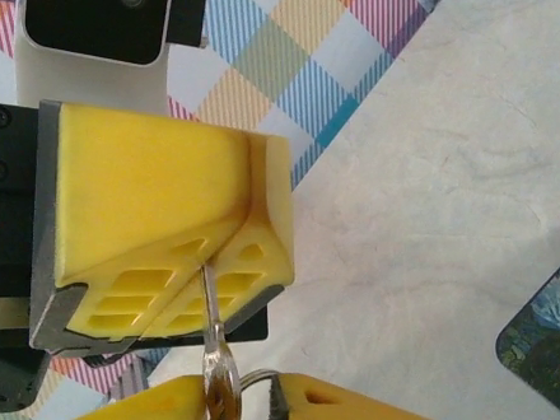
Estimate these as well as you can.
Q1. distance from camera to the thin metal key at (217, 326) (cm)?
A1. 8.9 cm.

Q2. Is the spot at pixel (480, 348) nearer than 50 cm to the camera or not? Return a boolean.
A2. True

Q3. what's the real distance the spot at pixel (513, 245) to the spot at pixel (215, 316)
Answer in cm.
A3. 35.6 cm.

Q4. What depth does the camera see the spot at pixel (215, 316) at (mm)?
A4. 91 mm.

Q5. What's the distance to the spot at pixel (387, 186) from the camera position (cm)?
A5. 55.1 cm.

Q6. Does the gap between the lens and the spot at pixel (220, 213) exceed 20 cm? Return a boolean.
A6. False

